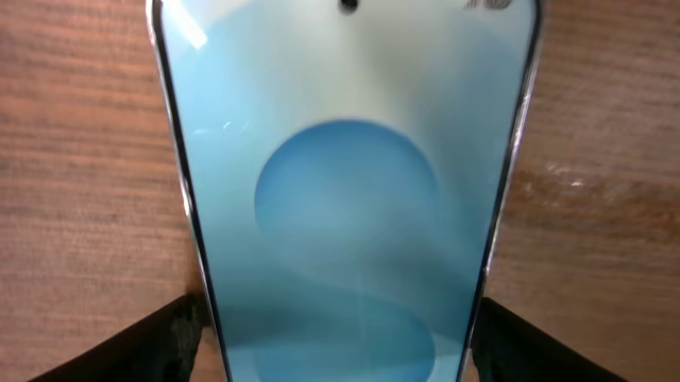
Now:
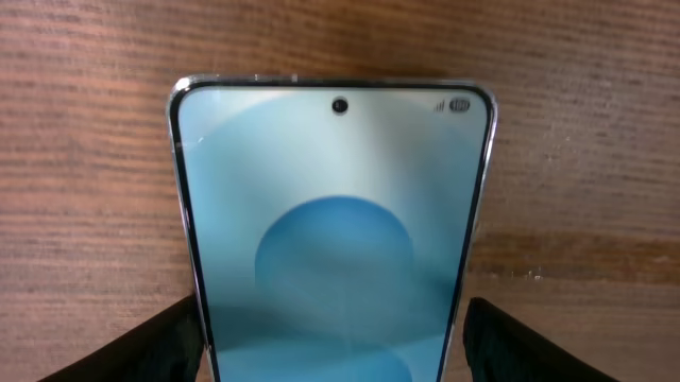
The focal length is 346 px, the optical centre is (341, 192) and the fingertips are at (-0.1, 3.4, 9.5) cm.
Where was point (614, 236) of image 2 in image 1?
[659, 183]
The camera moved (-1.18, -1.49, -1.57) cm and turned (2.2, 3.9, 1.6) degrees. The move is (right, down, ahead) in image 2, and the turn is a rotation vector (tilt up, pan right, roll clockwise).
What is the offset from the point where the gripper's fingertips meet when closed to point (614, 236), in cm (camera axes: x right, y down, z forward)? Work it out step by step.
Match in image 1: (659, 183)
Lens distortion: small
Without the rotation = (659, 183) rotated by (-2.2, -3.9, -1.6) degrees = (618, 188)
Parallax in y = 188 - 236 = -48 px
Pixels from centre = 188 - 192 = -4 px
Depth = (focal length * move down - pixels from centre * move ahead) / parallax = (346 * (-1.49) - (-4) * (-1.57)) / (-48) = (-515.54 - 6.28) / (-48) = -521.82 / (-48) = 10.9 cm
Right of the camera = (x - centre x) * depth / focal length = (614 - 341) * 10.9 / 346 = 8.6 cm
Down from the camera = (y - centre y) * depth / focal length = (236 - 192) * 10.9 / 346 = 1.4 cm
Offset = (right, down, depth) - fingertips = (8.6, 1.4, 10.9) - (-0.1, 3.4, 9.5) = (8.7, -2.0, 1.4) cm
Would the fingertips close on that exact spot? no
